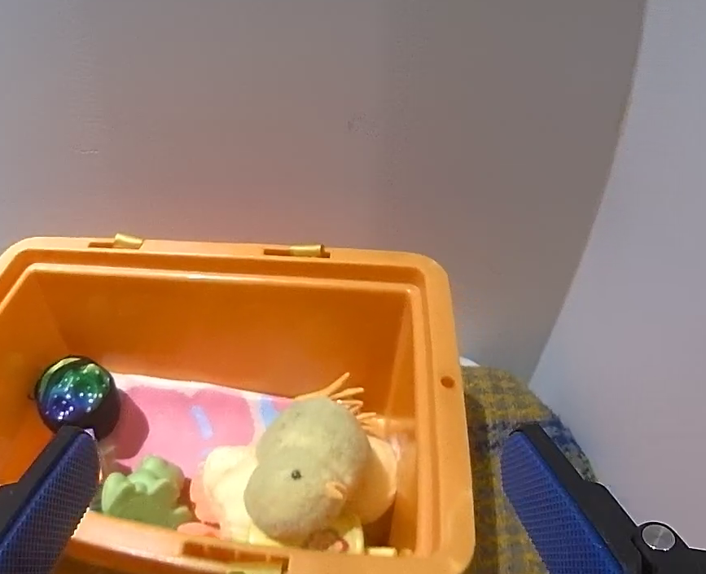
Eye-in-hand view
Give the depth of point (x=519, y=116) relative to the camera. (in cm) 31.5 centimeters, roughly.
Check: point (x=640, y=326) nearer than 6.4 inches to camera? No.
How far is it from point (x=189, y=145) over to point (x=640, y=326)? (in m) Looks like 0.334 meters.
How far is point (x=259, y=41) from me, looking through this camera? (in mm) 282 millimeters, roughly.
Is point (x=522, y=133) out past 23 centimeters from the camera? Yes.
